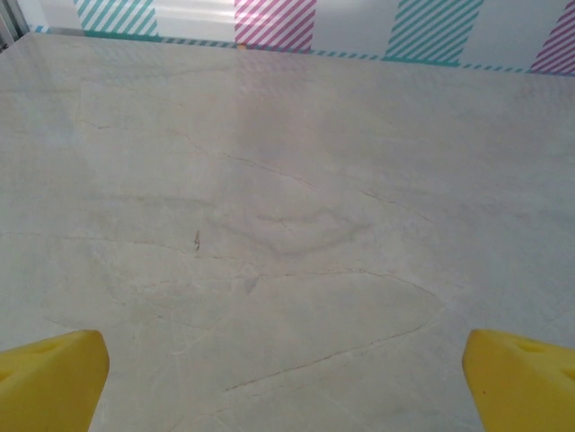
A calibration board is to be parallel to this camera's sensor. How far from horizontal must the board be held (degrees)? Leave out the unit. 42
